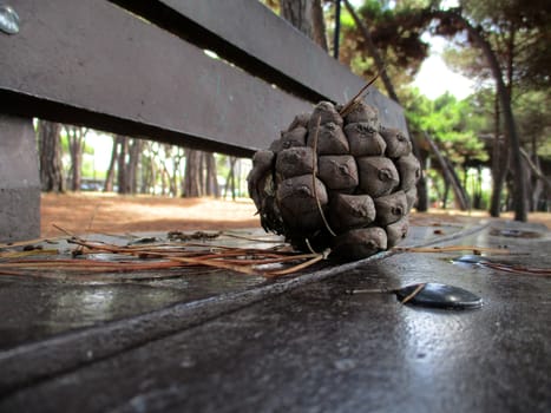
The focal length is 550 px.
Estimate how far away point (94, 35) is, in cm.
34.1
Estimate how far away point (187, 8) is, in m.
0.387
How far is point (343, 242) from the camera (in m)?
0.297
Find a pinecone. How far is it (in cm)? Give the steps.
Pixel: (336, 182)
Endpoints: (248, 181), (415, 183)
Apparent size = √((415 - 248)² + (183 - 181)²) = 167 px
True size ≈ 9.0 cm
Distance = focal length × true size / apparent size = 550 × 9.0 / 167 = 29.6 cm
